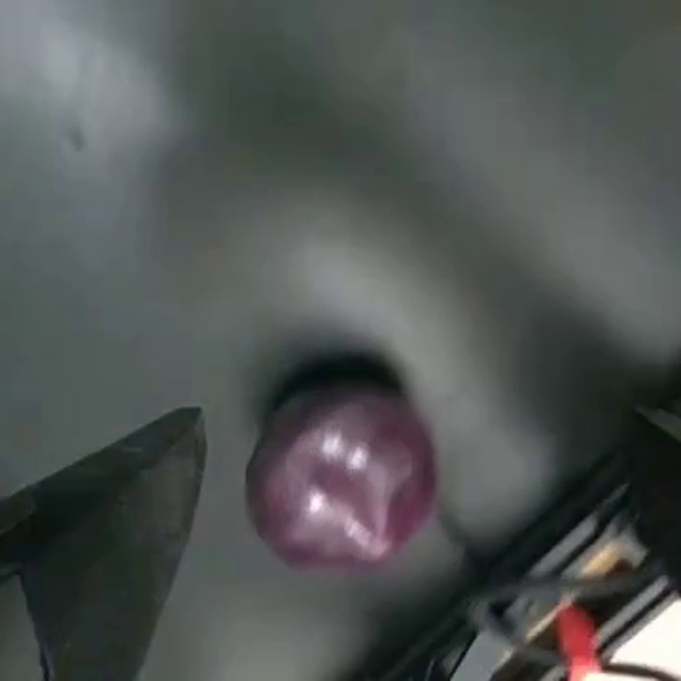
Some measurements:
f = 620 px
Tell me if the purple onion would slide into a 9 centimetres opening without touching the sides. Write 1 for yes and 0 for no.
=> 1
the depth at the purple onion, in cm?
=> It's 19.6 centimetres away.
